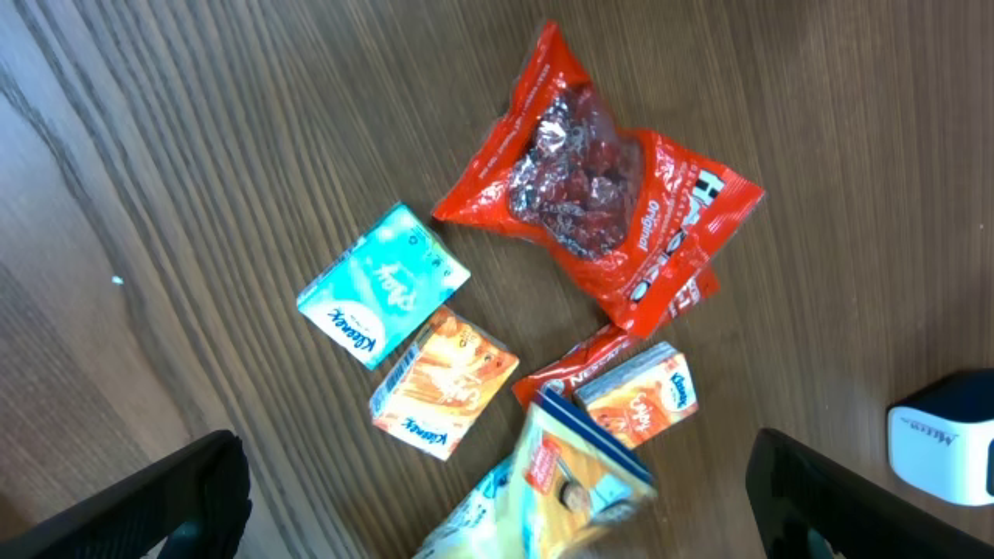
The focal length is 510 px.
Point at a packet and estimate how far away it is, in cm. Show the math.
Location: (446, 378)
Opposite edges: (401, 438), (481, 331)
Span in the image = √((481 - 401)² + (438 - 331)²) = 134 px
Physical span ≈ 7.4 cm
Depth = focal length × physical span / span in the image = 510 × 7.4 / 134 = 28.2 cm
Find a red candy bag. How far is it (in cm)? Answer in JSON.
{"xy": [584, 187], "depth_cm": 26.4}
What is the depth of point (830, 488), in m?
0.072
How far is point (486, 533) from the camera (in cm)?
30.2
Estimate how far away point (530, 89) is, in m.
0.249
